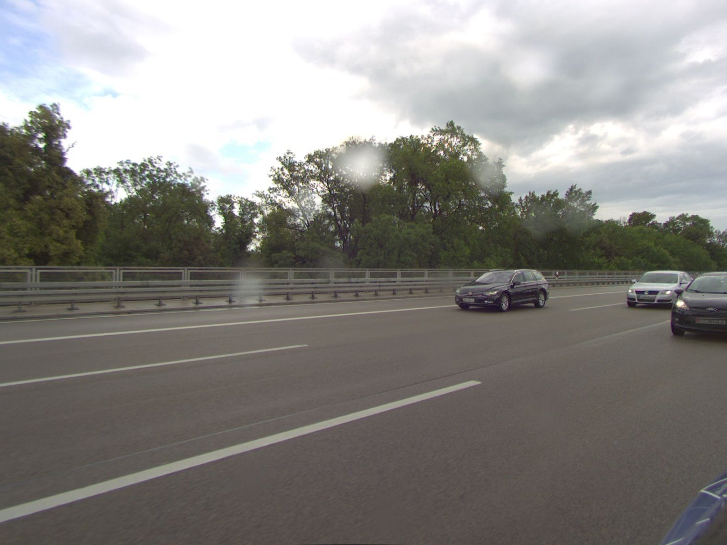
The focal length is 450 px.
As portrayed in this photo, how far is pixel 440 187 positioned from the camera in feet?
131

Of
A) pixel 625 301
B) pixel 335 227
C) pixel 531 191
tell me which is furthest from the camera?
pixel 335 227

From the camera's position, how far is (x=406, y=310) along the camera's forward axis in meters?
15.3

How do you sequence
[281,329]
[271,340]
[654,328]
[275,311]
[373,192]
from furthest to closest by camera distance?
1. [373,192]
2. [275,311]
3. [654,328]
4. [281,329]
5. [271,340]

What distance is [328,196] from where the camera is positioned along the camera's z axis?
55592mm

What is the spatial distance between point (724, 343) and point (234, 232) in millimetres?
75335

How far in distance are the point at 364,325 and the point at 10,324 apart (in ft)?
28.3

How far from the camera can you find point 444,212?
43.6 meters

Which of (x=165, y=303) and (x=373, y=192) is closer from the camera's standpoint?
(x=165, y=303)

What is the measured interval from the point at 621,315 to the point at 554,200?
126 feet

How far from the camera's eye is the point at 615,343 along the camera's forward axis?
9017 millimetres

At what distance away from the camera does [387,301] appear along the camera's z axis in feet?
62.6

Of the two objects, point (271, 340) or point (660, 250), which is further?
point (660, 250)

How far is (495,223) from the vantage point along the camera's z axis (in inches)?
1782

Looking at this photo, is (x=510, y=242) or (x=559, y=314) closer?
(x=559, y=314)

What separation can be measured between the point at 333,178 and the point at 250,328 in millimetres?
45498

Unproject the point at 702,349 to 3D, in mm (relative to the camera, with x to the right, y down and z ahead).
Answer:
(6212, 1348, 8432)

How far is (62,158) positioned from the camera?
30960mm

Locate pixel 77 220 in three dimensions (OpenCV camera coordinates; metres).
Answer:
(-20.00, -3.50, 31.00)

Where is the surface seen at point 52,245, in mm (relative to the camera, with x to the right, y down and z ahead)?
(-19643, -1611, 27982)

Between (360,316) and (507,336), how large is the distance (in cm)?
472

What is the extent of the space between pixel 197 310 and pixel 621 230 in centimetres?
8158

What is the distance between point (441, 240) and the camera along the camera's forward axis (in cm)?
4232
